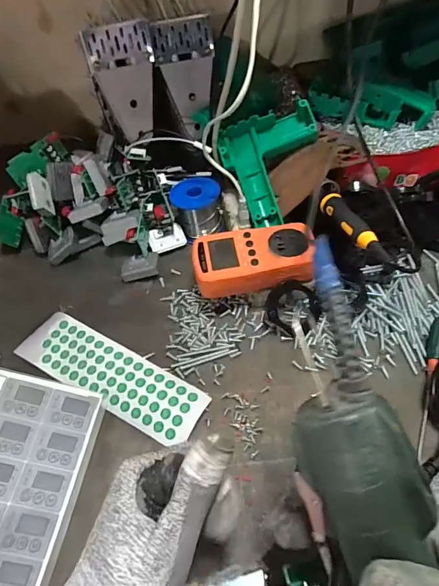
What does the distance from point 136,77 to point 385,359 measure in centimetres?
42.8

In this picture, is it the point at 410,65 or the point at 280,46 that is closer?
the point at 410,65

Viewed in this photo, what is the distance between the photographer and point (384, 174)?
477 millimetres

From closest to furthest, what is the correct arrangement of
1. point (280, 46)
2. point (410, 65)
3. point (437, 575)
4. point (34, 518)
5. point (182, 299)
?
1. point (437, 575)
2. point (34, 518)
3. point (182, 299)
4. point (410, 65)
5. point (280, 46)

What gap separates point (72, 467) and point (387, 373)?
0.992 ft

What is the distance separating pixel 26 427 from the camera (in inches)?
13.56

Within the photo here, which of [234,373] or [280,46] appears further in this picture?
[280,46]

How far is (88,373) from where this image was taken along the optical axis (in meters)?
0.390

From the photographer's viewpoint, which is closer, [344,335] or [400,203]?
[344,335]

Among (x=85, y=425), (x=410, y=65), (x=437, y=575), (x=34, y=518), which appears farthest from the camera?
(x=410, y=65)

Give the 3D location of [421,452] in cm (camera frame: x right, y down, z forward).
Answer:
(17.0, 13.4, 33.0)

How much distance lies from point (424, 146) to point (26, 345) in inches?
20.22

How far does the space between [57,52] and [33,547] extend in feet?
2.066

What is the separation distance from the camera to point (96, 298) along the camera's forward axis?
46.3cm

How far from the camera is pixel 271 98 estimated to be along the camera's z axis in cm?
56.0

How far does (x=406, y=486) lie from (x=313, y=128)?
39.4 centimetres

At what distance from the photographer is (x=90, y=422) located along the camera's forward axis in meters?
0.361

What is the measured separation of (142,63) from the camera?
0.469m

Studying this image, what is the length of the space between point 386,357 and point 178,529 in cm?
27.1

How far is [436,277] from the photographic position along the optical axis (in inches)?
17.50

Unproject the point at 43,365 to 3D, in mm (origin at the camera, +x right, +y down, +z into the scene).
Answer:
(-179, 74, 400)

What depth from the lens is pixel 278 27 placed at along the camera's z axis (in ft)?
1.935

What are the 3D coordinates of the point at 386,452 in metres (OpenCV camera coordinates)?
(0.072, 0.069, 0.169)
